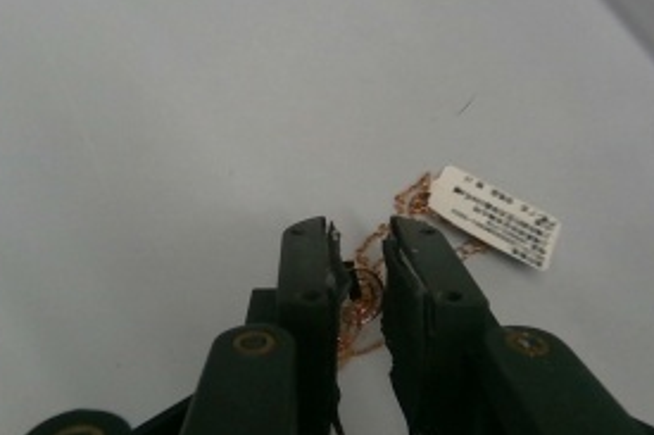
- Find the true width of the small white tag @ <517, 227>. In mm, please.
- 13mm.
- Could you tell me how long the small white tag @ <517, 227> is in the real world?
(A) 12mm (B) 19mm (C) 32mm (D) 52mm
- C
